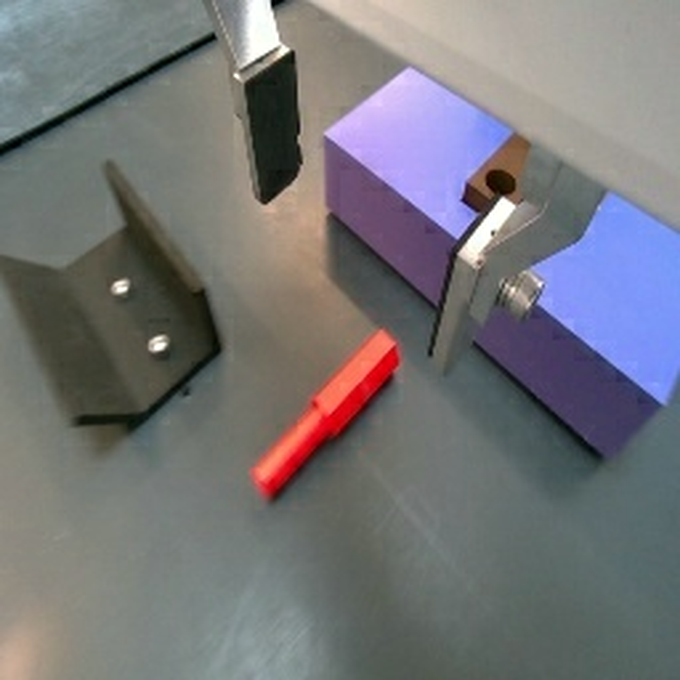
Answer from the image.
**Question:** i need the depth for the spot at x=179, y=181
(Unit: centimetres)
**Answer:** 34.9 cm.

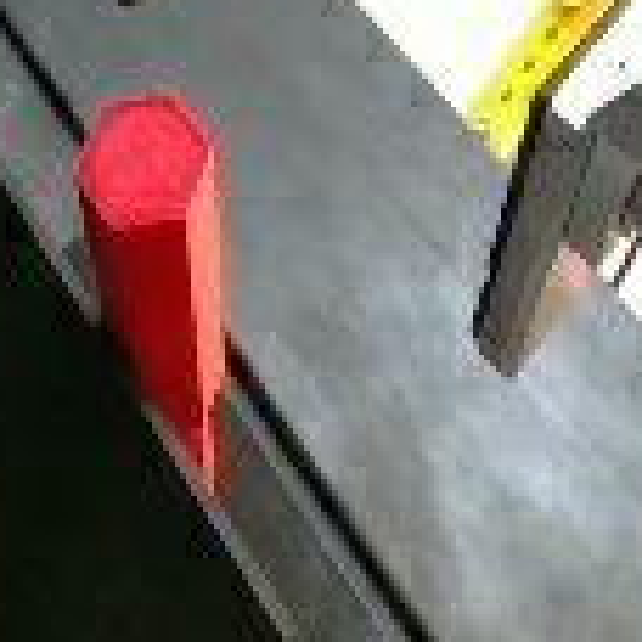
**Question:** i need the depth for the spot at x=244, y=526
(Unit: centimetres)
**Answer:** 22.4 cm.

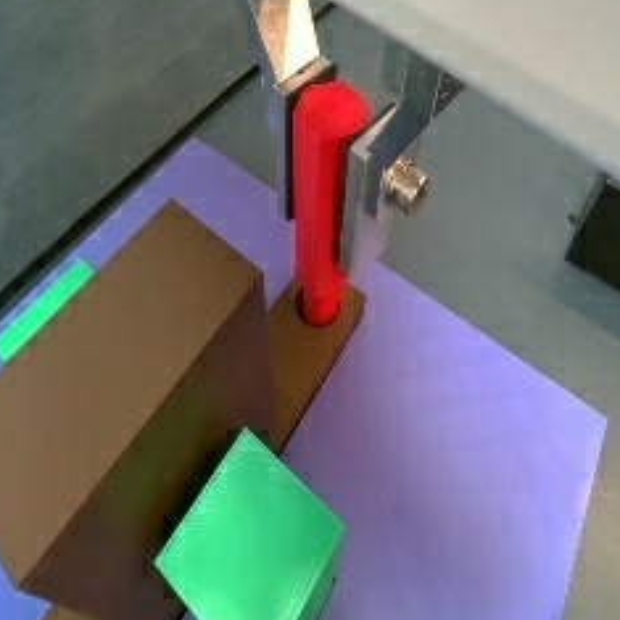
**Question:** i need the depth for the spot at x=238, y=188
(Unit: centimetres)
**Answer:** 22.2 cm.

